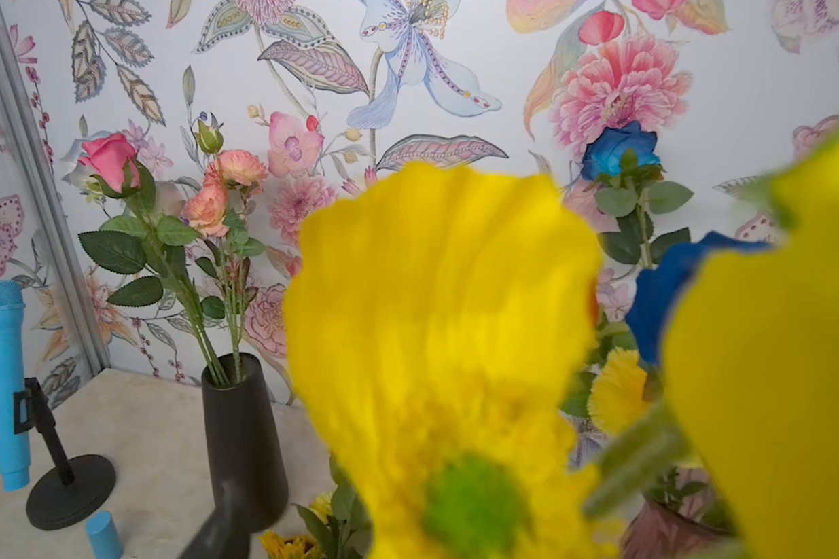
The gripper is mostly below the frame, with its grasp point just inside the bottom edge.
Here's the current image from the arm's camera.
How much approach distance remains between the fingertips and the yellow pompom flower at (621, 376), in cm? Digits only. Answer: 17.9
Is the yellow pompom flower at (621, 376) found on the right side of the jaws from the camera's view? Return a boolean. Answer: True
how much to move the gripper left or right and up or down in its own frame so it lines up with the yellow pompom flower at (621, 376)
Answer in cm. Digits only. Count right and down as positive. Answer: [17.2, 10.7]
